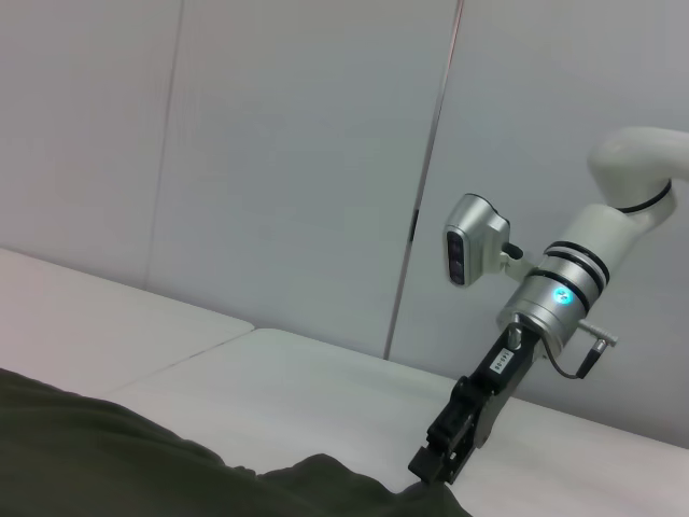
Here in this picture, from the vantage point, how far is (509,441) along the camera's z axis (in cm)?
64.7

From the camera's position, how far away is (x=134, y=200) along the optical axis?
919mm

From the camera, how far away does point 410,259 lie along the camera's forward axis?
0.810 metres

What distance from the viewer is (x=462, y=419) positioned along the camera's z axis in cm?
49.1

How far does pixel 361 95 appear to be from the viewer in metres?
0.803

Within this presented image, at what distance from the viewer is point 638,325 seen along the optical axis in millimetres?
742

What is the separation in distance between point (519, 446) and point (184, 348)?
367 mm

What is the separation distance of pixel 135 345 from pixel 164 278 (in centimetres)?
22.2

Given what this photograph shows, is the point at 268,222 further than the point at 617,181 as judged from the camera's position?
Yes

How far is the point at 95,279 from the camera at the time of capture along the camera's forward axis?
937 mm

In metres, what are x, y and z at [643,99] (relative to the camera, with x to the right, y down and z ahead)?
(0.329, -0.175, 0.714)

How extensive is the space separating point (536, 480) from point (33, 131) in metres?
0.809

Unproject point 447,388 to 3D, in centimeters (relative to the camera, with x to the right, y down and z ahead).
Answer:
(12.8, 14.7, 76.6)

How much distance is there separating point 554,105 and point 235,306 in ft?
1.560

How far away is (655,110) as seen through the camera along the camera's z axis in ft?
2.335

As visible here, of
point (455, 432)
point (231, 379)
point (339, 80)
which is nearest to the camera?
point (455, 432)

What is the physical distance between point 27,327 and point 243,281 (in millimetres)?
276

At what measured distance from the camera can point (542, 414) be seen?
74.2cm

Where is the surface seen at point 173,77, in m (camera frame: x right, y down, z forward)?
(-0.217, -0.246, 0.874)

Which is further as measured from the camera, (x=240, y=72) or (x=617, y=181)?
(x=240, y=72)

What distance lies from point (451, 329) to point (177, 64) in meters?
0.496

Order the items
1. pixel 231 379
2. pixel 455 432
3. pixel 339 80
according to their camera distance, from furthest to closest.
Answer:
1. pixel 339 80
2. pixel 231 379
3. pixel 455 432

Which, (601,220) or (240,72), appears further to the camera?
(240,72)
